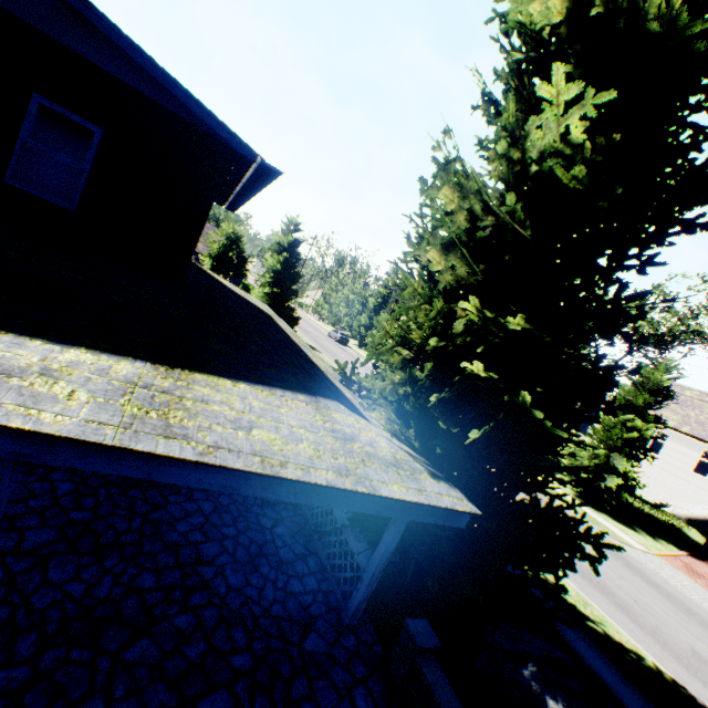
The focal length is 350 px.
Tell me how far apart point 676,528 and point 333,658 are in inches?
1163

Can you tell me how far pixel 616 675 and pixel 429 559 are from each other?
18.9 ft

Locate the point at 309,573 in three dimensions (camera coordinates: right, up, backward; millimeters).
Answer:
(-880, -4313, -6953)

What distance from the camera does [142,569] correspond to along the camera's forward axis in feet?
18.1

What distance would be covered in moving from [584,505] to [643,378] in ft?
67.9

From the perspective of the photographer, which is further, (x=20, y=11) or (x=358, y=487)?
(x=20, y=11)

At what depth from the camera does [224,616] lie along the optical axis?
211 inches

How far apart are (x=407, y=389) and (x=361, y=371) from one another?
91.6 ft

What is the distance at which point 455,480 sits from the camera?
833 centimetres

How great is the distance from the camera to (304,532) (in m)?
8.06

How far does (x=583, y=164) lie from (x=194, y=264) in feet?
45.3

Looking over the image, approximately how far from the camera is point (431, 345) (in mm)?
6750

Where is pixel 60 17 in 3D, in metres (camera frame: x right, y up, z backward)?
(-4.89, 5.61, -5.89)

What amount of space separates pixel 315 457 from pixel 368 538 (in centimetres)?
422

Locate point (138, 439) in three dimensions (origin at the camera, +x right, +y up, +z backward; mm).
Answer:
(-2093, -834, -3443)

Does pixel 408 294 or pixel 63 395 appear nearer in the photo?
pixel 63 395

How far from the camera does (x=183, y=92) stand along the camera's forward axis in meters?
6.34

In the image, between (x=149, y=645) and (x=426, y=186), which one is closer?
(x=149, y=645)

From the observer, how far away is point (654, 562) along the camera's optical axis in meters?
17.6

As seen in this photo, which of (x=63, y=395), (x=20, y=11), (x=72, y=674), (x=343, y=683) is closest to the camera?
(x=63, y=395)

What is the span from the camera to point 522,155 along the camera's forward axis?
5.55 meters

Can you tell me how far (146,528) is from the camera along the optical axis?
627cm

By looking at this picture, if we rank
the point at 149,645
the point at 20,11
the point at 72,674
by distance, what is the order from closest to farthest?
the point at 72,674
the point at 149,645
the point at 20,11
